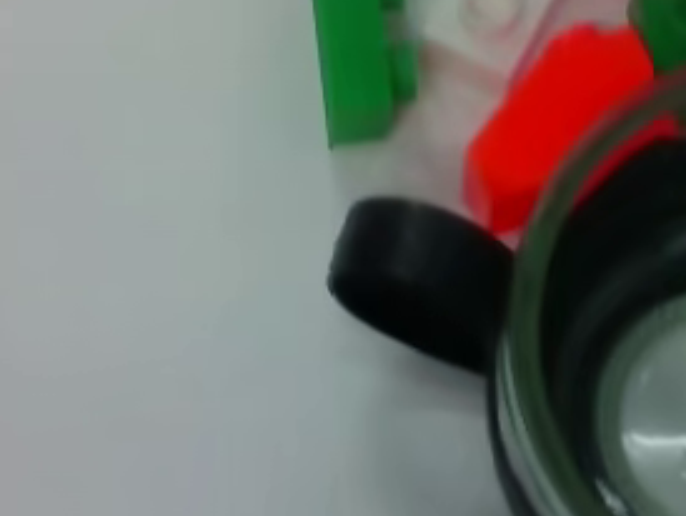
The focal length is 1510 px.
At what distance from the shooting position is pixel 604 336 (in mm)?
220

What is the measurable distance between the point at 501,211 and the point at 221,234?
4.2 centimetres

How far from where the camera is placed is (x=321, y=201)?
23.2 cm

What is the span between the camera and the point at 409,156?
23.4cm

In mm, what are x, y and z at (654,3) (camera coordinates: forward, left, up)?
(232, -48, 40)

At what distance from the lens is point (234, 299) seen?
0.748 feet

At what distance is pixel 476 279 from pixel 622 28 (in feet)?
0.200

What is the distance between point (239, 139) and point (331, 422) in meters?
0.047

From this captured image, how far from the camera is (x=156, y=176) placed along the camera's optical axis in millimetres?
234

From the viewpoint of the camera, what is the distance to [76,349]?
0.226 m

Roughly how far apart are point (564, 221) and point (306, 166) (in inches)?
2.09

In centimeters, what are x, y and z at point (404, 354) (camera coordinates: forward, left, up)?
(22.5, -0.9, -1.4)

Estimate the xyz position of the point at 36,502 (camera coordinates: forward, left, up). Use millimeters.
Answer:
(219, 42, -34)

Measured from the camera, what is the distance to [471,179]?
22.3 centimetres

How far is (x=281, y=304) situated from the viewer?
228 mm

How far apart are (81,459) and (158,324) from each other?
0.87 inches

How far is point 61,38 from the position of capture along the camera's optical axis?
9.49 inches

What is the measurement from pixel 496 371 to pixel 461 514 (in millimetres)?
33
